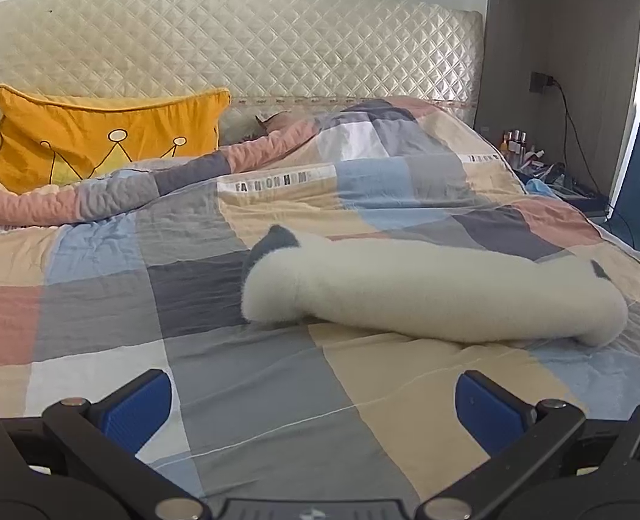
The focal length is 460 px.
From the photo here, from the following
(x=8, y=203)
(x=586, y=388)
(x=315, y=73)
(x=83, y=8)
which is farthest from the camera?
(x=315, y=73)

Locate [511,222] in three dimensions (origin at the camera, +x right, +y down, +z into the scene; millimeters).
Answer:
(404, -80, 907)

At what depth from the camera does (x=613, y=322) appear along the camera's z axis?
1.580 ft

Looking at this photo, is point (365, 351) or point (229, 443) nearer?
point (229, 443)

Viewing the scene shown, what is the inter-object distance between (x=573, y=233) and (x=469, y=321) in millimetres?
563

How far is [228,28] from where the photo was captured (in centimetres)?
118.7

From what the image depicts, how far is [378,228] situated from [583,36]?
135.8cm

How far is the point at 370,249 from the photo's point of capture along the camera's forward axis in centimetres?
58.7

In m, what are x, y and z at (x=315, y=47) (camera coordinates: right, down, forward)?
(-0.012, -0.647, 1.294)

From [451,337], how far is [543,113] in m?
1.578

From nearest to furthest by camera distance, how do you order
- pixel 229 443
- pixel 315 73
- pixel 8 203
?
pixel 229 443, pixel 8 203, pixel 315 73

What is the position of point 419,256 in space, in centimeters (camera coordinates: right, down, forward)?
(12.4, -0.5, 56.4)

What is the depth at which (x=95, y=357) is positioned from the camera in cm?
48.2

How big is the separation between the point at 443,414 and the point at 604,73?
5.214ft

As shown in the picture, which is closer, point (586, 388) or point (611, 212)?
point (586, 388)

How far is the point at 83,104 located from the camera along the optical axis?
3.465ft

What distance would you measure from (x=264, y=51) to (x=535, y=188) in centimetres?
85.4

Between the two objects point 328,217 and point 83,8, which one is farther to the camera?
point 83,8

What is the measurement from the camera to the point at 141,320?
563 millimetres

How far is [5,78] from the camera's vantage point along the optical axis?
100.9cm

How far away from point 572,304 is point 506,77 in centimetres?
141.7

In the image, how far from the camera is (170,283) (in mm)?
645

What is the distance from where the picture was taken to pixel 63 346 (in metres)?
0.500
